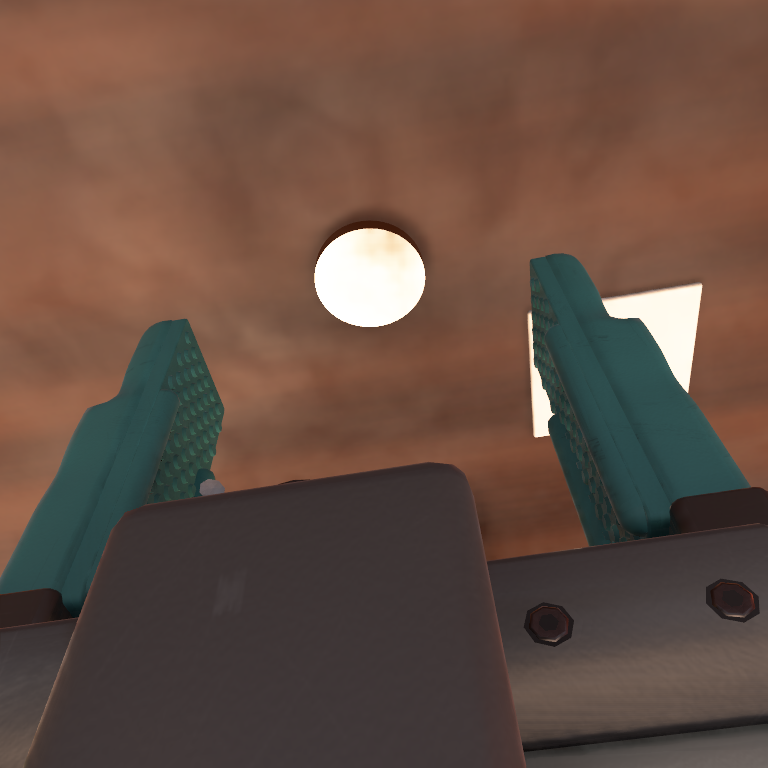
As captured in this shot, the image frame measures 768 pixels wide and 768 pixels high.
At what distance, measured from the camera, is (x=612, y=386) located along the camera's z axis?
107 millimetres

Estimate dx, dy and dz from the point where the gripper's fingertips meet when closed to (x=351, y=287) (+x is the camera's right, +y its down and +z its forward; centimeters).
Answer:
(-0.5, -1.6, 2.5)

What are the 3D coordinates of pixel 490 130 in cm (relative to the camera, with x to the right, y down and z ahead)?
(2.6, -6.2, 16.4)

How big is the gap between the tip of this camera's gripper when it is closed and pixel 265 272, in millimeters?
44

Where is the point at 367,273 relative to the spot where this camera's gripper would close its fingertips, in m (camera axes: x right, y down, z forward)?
(0.000, -0.019, 0.023)

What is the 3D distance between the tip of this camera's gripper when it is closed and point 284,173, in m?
0.048

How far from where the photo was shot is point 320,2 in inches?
5.74

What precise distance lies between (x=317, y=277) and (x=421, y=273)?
0.028m

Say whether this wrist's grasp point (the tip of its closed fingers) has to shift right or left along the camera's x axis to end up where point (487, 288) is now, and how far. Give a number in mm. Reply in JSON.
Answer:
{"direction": "right", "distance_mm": 34}

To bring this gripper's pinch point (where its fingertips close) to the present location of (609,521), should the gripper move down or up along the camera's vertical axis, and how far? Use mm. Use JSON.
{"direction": "down", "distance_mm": 33}

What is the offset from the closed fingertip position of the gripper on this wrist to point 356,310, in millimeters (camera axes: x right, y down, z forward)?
(-4, -10, 30)

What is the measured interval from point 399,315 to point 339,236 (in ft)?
0.095

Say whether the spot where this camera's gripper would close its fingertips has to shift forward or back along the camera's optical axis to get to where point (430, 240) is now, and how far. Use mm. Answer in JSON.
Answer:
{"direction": "forward", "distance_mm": 23}

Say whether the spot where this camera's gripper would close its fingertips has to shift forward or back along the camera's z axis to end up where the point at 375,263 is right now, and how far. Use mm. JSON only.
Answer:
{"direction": "forward", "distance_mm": 21}

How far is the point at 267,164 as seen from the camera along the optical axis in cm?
16.7

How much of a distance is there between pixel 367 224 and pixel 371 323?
1.14 inches

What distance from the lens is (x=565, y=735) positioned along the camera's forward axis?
0.058 meters

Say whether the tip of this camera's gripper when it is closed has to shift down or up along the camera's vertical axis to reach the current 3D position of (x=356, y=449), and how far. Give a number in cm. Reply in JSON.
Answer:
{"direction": "down", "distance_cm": 3.3}

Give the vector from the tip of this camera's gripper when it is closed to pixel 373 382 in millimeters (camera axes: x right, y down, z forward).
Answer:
(1, 10, 52)

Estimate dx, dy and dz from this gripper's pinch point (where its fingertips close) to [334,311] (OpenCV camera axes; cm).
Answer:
(-1.0, -1.0, 3.0)
